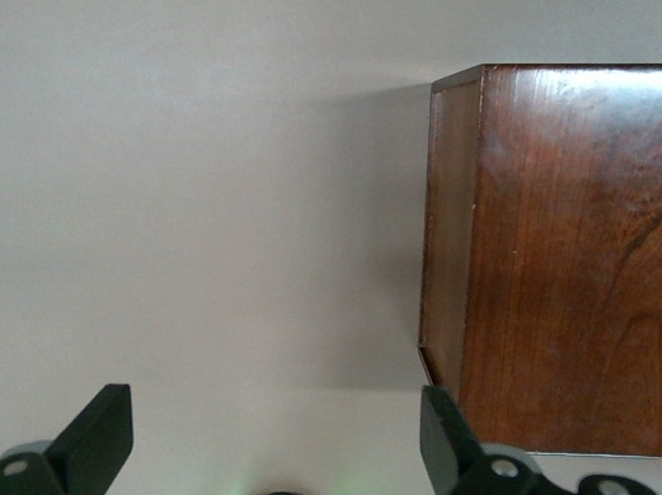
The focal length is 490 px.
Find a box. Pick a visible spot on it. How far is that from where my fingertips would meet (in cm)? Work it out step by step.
Where the fingertips would meet: pixel (275, 412), depth ~ 16.4 cm
Box: pixel (582, 260), depth ~ 40.9 cm
Ahead = object depth - fingertip depth = 40.9 - 16.4 = 24.5 cm
Right of the fingertips ~ 24.1 cm
Down from the fingertips ~ -3.3 cm
Total distance = sqrt(ahead**2 + right**2 + down**2) = sqrt(24.5**2 + 24.1**2 + (-3.3)**2) = 34.5 cm
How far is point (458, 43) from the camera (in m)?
0.577
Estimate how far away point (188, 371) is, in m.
0.686
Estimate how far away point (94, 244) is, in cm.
65.6
